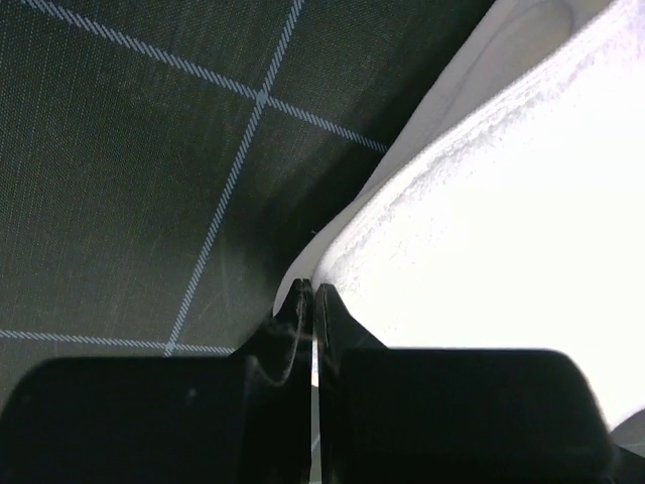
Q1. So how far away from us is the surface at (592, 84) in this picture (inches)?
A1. 6.4 in

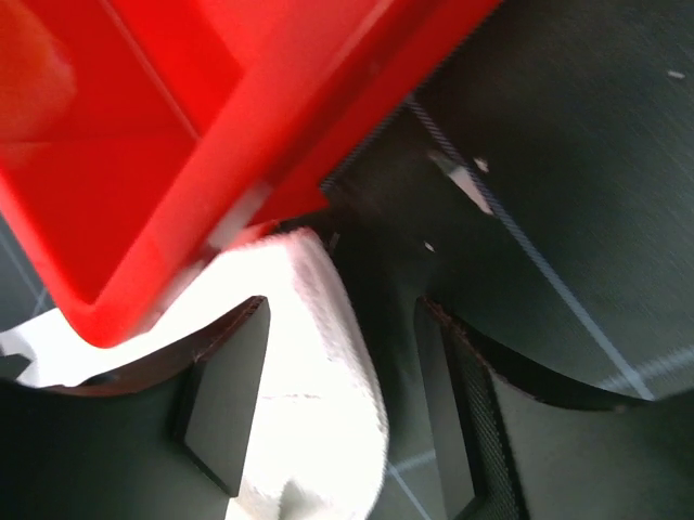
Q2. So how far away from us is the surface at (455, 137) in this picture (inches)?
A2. 5.2 in

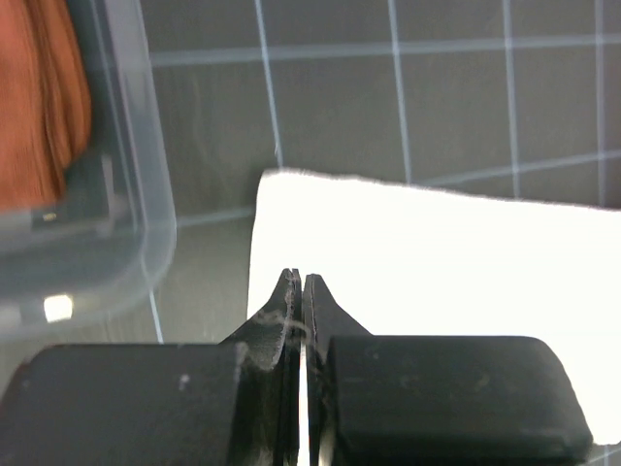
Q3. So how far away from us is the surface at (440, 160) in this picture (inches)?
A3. 12.5 in

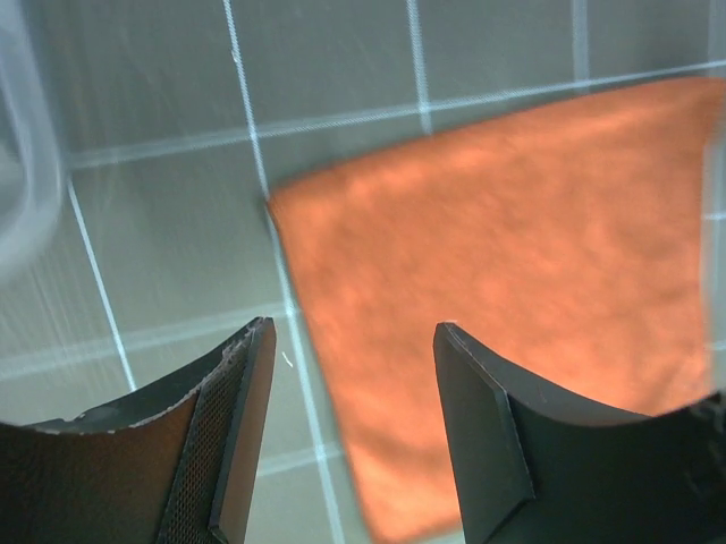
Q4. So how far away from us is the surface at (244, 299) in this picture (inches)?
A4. 10.9 in

